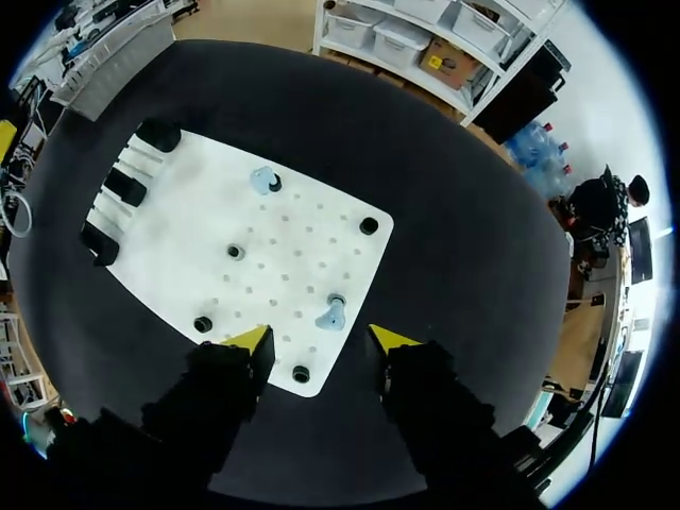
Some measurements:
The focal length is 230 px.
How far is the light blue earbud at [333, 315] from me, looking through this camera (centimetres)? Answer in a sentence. From where the picture was taken, the light blue earbud at [333, 315] is about 12.9 cm away.
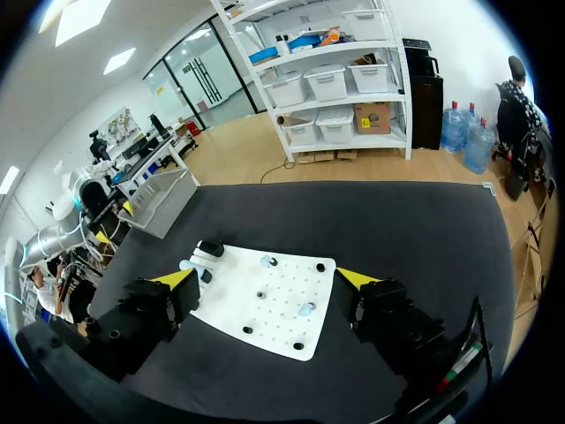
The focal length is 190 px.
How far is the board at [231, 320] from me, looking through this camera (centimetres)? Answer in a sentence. From where the picture was taken, the board at [231, 320] is about 25.4 cm away.
